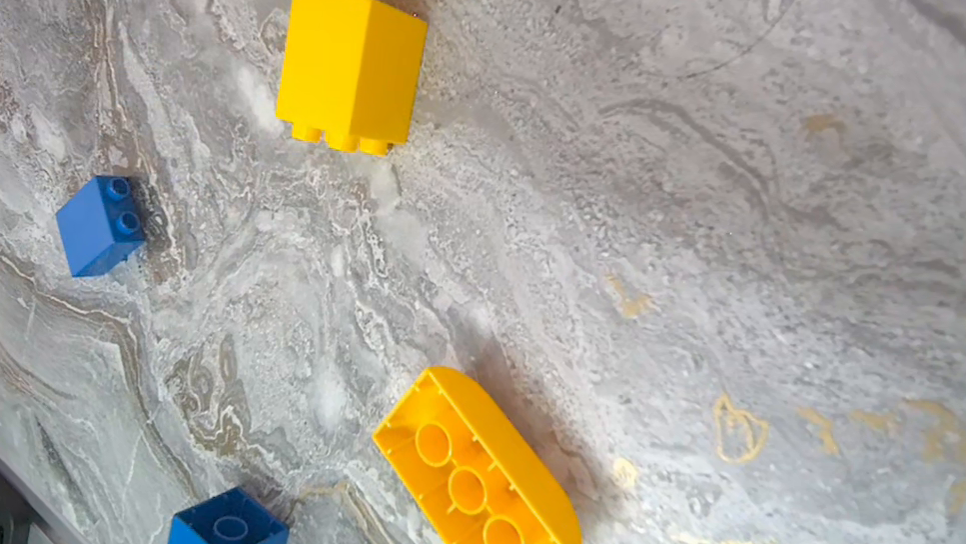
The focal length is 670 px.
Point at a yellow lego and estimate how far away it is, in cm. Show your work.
Position in the image: (483, 486)
Opposite edges: (431, 522), (532, 450)
Span in pixels = √((532 - 431)² + (522 - 450)²) = 124 px
Actual span ≈ 3.8 cm
Depth = focal length × actual span / span in pixels = 670 × 3.8 / 124 = 20.5 cm
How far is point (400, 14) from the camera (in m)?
0.213
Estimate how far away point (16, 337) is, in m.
0.379
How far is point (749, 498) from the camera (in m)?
0.177
